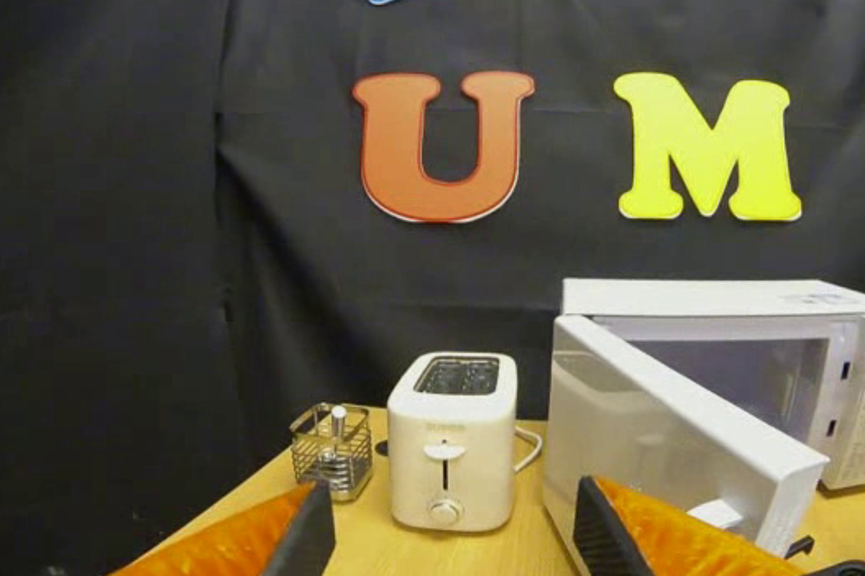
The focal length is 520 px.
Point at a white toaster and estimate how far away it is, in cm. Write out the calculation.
Position in the image: (455, 393)
Edges: (389, 442), (514, 442)
Size in the image = 514 - 389 = 125 px
Physical size ≈ 11.0 cm
Depth = focal length * physical size / size in the image = 520 * 11.0 / 125 = 45.8 cm
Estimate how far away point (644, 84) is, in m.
0.824
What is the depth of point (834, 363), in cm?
43.6
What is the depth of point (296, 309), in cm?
87.7
